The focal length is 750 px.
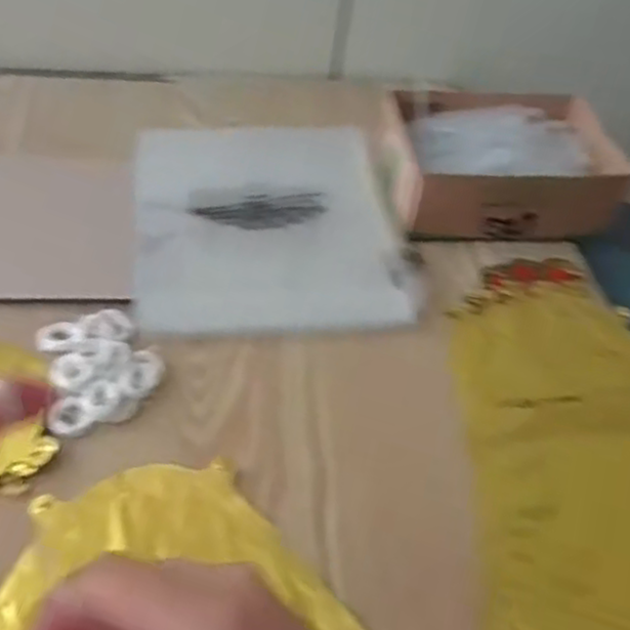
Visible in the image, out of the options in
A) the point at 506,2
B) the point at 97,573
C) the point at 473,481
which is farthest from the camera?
the point at 506,2

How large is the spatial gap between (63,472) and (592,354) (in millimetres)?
379

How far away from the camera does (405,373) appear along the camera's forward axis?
542mm

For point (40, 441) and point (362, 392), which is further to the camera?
point (362, 392)

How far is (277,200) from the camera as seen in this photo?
0.636 meters

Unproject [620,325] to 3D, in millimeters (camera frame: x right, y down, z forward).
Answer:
(234, 6, 600)

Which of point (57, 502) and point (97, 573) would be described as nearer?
point (97, 573)

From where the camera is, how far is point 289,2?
0.734 meters

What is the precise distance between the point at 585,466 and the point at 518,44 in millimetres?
494

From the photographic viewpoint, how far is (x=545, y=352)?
57.1 cm

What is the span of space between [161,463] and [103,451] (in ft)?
0.121

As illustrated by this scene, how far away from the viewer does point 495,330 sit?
1.899 ft

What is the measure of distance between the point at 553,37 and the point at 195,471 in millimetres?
614

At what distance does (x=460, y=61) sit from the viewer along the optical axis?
811 mm

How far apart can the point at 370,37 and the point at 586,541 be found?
53.2 centimetres

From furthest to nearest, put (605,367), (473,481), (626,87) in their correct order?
(626,87), (605,367), (473,481)

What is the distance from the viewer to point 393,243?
619 millimetres

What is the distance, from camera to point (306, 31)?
2.475ft

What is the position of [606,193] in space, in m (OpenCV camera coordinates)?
(0.245, -0.104, 0.644)

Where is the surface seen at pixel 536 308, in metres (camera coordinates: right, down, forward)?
(0.171, -0.006, 0.602)

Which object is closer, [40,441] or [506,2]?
[40,441]

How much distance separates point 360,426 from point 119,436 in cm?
15.7

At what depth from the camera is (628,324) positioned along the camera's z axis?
601 mm
